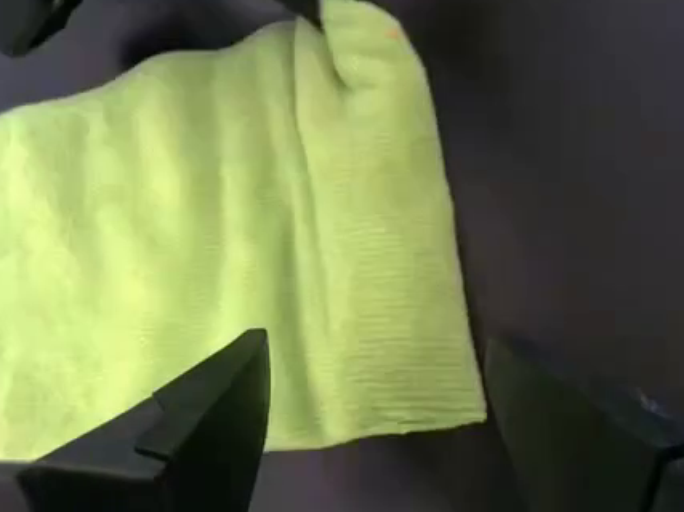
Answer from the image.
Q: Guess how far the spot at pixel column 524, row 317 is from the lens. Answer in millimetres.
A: 170 mm.
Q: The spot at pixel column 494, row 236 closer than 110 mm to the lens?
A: No.
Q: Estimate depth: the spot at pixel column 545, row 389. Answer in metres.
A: 0.085 m.
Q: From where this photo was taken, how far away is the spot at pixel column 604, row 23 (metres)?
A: 0.187 m.
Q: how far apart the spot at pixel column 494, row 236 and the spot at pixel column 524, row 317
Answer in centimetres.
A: 3.0 cm.
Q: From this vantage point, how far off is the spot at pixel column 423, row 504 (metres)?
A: 0.165 m.
